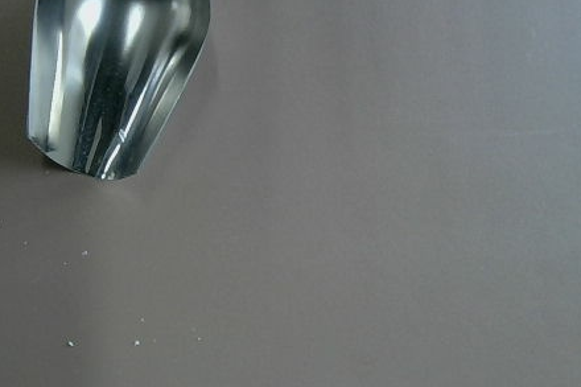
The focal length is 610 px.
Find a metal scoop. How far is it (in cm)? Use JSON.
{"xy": [119, 58], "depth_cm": 35.6}
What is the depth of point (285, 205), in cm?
38.4
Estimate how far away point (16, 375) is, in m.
0.370
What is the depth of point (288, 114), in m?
0.386
